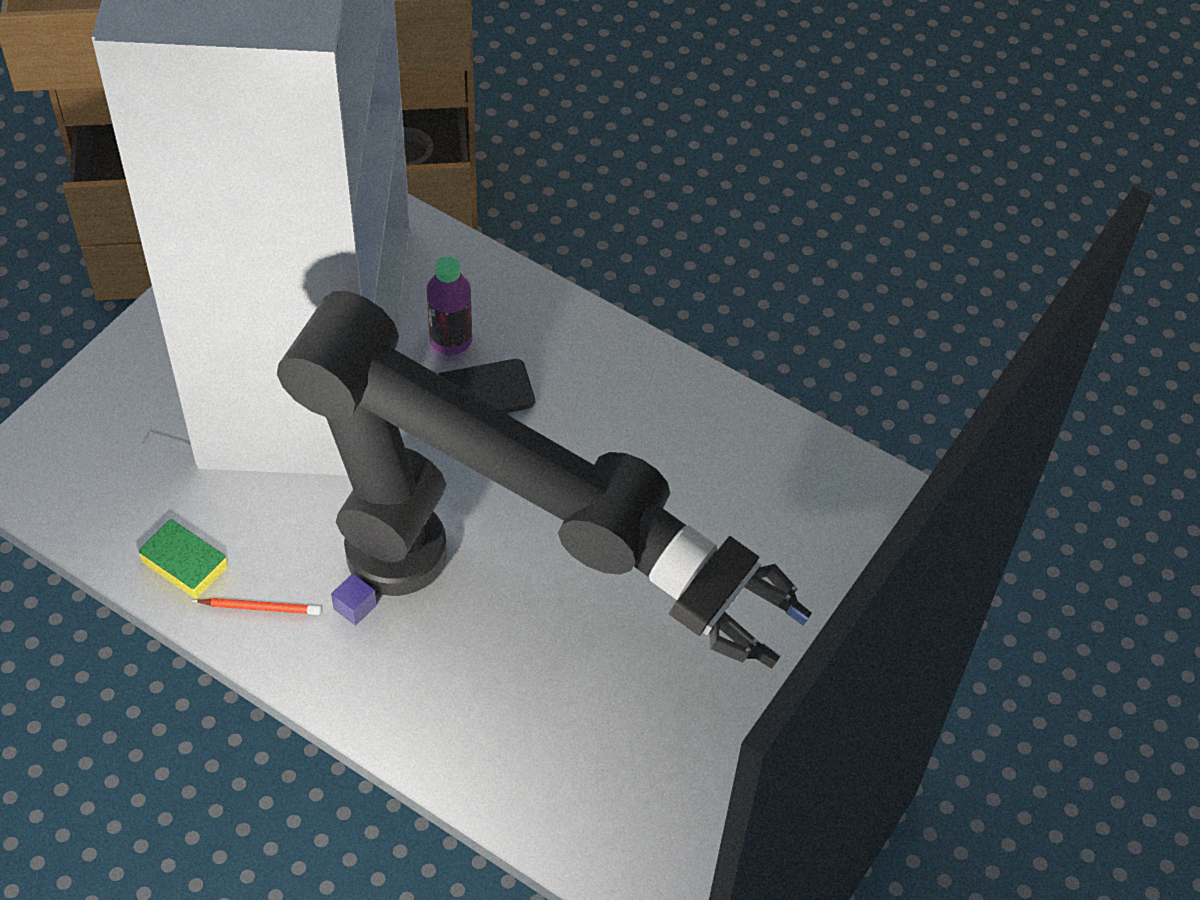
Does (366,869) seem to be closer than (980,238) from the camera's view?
Yes

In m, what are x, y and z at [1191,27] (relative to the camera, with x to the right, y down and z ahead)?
(1.225, -0.875, 3.923)

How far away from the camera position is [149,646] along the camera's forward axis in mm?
2999

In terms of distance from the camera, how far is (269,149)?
1.825 metres

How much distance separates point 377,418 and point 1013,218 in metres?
1.954

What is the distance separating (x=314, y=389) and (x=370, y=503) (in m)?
0.203

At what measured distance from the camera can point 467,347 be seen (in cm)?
239.1

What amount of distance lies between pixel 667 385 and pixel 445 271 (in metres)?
0.314

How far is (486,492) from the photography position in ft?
7.437

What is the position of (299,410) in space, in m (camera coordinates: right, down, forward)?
(-0.344, -0.045, 2.170)

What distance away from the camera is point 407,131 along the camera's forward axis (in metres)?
3.404

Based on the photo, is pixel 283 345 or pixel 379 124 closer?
pixel 283 345

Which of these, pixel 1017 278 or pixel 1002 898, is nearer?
pixel 1002 898

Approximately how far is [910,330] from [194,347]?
1.684 m

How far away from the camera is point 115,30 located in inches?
68.04

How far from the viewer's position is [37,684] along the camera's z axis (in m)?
2.953

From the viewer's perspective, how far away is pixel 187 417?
2188mm
